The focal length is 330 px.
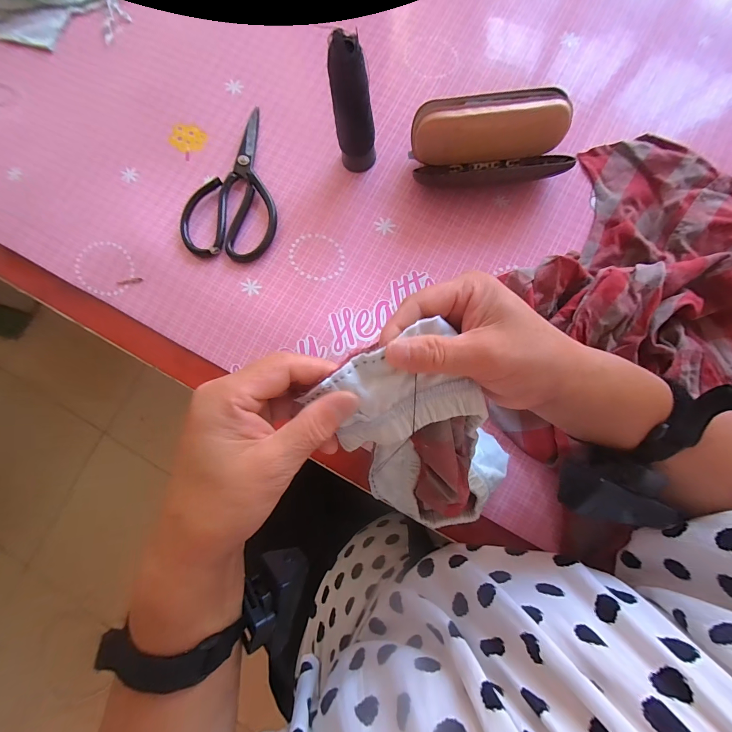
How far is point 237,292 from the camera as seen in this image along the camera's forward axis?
1.204 ft

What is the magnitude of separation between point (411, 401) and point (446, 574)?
0.179 m

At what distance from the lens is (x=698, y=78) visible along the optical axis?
0.366m

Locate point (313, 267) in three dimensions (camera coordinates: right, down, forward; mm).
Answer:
(-59, -110, 369)

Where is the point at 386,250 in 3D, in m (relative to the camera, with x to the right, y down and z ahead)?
(0.023, -0.127, 0.364)

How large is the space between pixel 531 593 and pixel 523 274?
0.252 meters

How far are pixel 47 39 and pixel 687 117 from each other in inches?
31.86

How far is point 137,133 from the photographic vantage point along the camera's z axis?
418mm

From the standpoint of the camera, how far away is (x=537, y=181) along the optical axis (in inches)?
14.23

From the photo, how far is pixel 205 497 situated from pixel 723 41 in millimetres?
669

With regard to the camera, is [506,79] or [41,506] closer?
[506,79]

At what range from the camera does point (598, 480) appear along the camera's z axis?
21.4cm

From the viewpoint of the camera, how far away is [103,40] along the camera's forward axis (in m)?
0.441

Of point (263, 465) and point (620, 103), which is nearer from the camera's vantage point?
point (263, 465)

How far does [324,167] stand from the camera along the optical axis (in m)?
0.388

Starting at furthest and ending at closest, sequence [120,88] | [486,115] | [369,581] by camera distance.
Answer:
[120,88], [369,581], [486,115]

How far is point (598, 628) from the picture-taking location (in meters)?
0.198

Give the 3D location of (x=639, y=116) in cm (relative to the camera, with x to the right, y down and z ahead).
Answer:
(30.2, -27.6, 36.7)

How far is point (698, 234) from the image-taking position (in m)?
0.329

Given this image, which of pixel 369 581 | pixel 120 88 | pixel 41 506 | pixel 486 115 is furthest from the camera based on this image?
pixel 41 506

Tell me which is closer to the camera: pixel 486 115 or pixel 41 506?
pixel 486 115

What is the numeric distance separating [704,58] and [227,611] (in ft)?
2.270

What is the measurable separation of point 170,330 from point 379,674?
368mm
